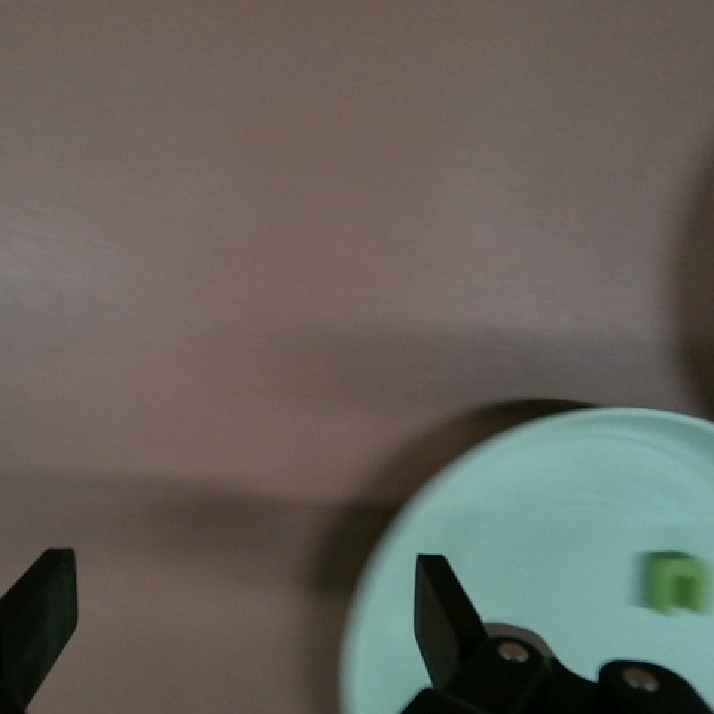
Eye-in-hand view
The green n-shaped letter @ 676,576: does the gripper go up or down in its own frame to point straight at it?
down
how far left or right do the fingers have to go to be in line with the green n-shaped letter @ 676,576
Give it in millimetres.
171 right
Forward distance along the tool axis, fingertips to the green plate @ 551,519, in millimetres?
68
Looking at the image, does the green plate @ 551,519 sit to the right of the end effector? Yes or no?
Yes.
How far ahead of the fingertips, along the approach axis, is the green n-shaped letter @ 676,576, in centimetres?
6.8
